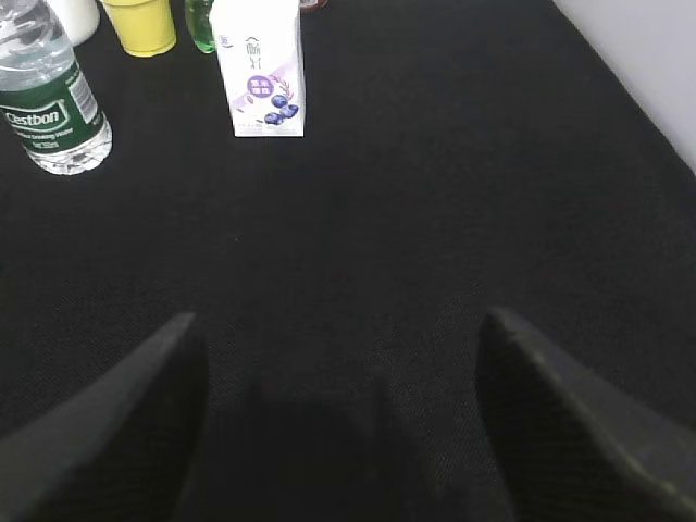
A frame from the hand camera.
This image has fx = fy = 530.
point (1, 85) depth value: 28 cm
